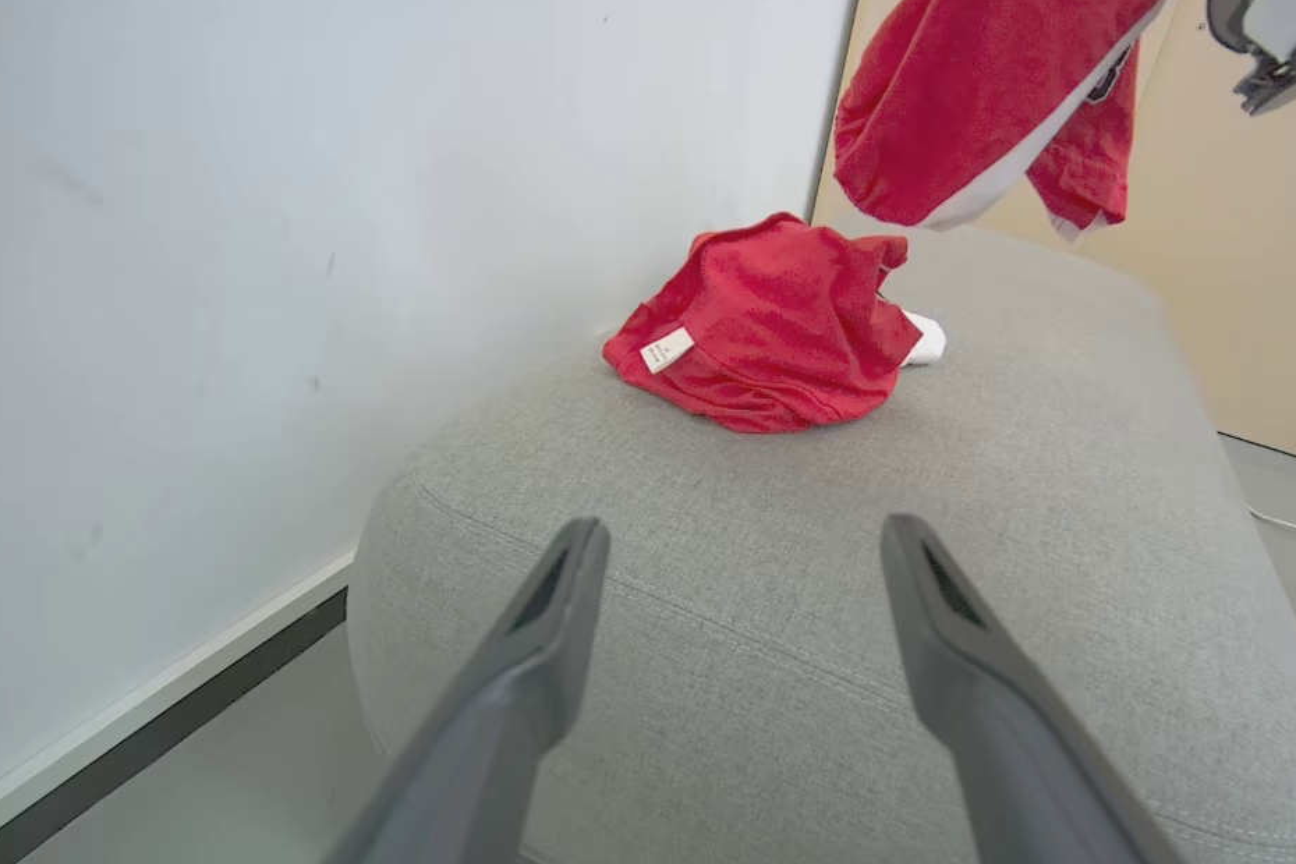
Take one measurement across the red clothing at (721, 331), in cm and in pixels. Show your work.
Real size ≈ 18.9 cm
Opposite edges: (604, 349), (895, 306)
Size in the image = √((895 - 604)² + (349 - 306)²) = 294 px
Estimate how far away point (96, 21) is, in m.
0.353
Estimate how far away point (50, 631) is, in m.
0.442
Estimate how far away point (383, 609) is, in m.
0.383
